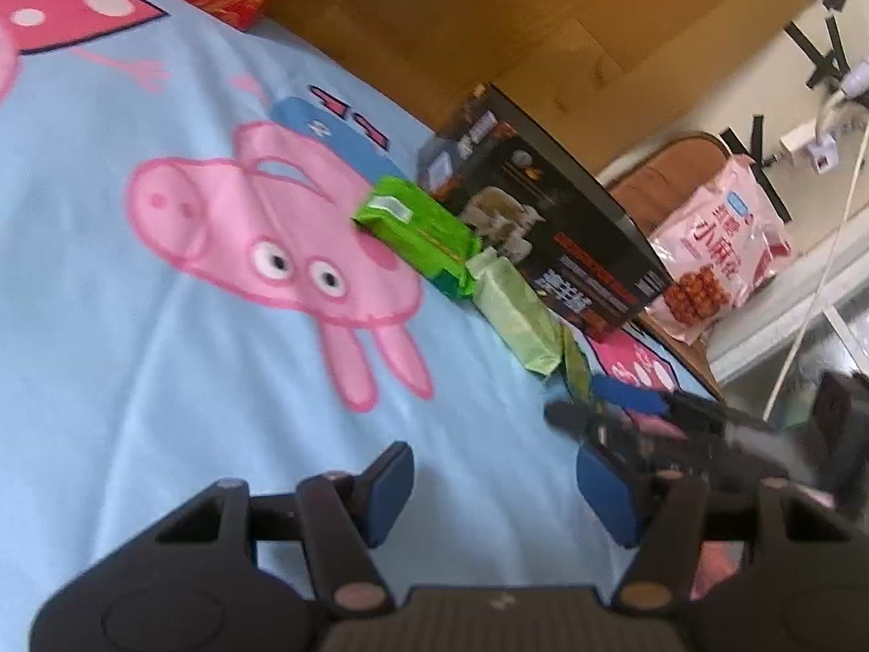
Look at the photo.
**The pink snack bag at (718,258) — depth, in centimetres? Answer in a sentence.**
Relative to the camera, the pink snack bag at (718,258) sits at a depth of 52.7 centimetres.

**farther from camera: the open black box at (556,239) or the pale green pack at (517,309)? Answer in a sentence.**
Between the open black box at (556,239) and the pale green pack at (517,309), the one lying at greater depth is the open black box.

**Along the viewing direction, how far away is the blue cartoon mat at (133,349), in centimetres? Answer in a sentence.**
The distance from the camera to the blue cartoon mat at (133,349) is 11.1 centimetres.

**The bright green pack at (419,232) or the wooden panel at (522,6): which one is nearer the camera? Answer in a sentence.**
Of the bright green pack at (419,232) and the wooden panel at (522,6), the shallower in depth is the bright green pack.

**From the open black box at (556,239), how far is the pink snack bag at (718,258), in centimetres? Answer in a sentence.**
Measured in 3D, the distance from the open black box at (556,239) to the pink snack bag at (718,258) is 30.6 centimetres.

